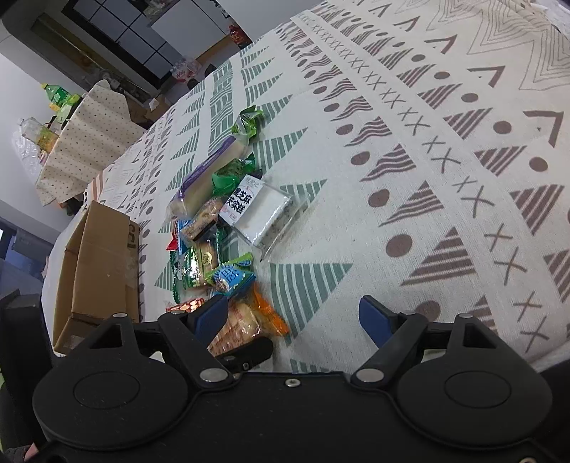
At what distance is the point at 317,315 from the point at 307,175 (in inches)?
4.99

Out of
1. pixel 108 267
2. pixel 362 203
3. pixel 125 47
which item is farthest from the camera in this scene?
pixel 125 47

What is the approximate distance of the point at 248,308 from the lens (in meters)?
0.197

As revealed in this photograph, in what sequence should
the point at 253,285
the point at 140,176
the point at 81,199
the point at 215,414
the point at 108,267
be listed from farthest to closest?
the point at 81,199 > the point at 140,176 > the point at 108,267 > the point at 253,285 > the point at 215,414

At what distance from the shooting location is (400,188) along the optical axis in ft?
0.593

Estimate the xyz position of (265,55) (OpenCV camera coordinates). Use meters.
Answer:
(-0.052, -0.348, 0.430)

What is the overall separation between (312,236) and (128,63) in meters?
3.585

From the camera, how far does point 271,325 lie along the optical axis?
0.628 ft

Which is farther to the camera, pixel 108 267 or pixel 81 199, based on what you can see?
pixel 81 199

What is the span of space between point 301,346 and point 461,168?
0.562 ft

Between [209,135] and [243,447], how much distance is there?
17.47 inches

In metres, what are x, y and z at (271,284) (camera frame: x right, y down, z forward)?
(-0.017, 0.041, 0.213)

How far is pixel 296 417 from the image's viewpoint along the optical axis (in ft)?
0.145

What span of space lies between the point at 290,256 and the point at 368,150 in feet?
0.365

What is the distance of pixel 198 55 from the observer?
7.013ft

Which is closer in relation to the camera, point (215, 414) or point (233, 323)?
point (215, 414)

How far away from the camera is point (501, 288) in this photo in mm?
112

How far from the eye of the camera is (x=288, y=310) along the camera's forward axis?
19.6 centimetres

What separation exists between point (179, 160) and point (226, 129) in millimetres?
112

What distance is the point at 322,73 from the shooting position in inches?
11.89

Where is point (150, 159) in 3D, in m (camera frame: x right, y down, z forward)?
(-0.325, -0.171, 0.531)

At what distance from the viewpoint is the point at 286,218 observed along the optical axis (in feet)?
0.734

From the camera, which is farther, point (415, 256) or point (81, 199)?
point (81, 199)
